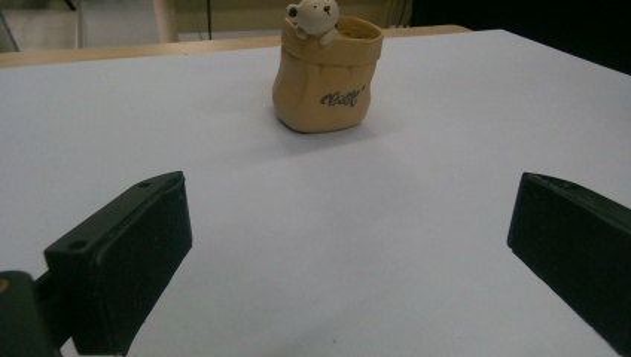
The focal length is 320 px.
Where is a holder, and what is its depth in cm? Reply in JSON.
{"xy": [328, 73], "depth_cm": 23.2}
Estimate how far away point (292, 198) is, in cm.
20.6
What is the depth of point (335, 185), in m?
0.22
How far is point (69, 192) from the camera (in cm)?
18.9
